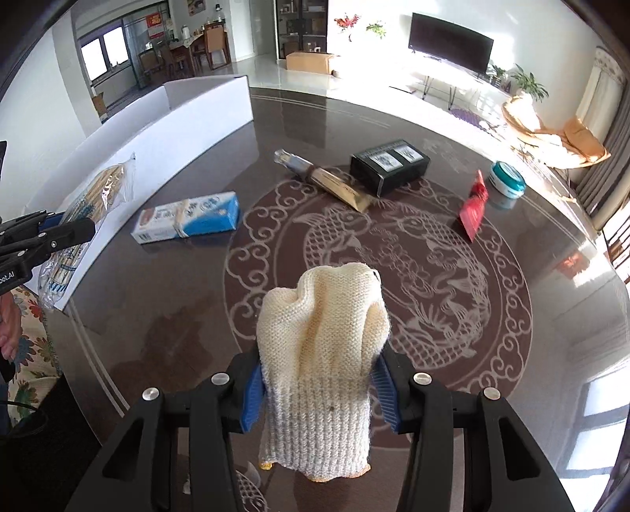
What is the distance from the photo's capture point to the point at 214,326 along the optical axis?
8.18 inches

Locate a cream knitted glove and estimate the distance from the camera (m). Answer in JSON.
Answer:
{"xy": [320, 343], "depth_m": 0.098}

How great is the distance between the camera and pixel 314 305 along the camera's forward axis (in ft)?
0.353

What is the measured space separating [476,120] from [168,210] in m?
2.495

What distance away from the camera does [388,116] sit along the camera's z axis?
42.2 cm

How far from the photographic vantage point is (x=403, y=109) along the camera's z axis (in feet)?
5.205

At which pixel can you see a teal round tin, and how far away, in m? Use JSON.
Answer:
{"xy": [508, 188], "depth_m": 0.295}

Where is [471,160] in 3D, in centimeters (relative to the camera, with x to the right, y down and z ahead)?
(28.8, -20.9, 35.8)

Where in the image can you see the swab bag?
[90, 204]

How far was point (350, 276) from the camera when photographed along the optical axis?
0.368ft

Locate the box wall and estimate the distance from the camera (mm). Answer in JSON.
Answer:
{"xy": [157, 134], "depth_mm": 260}

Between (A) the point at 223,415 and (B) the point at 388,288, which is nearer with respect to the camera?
(A) the point at 223,415

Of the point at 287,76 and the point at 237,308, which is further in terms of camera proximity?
the point at 287,76

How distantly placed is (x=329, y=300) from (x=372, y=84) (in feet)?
8.892

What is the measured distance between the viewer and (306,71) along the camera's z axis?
2.125 metres

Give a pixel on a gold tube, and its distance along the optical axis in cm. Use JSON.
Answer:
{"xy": [326, 181], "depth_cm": 28.4}

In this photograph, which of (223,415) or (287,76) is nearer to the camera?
(223,415)

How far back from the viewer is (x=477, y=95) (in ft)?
5.072

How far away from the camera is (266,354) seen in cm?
9.5

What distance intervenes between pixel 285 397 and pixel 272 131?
1.387ft

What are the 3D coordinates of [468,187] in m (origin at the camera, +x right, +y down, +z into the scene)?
(0.233, -0.130, 0.313)

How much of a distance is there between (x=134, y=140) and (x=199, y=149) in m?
0.128

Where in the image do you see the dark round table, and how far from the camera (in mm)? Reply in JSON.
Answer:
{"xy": [189, 314], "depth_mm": 212}
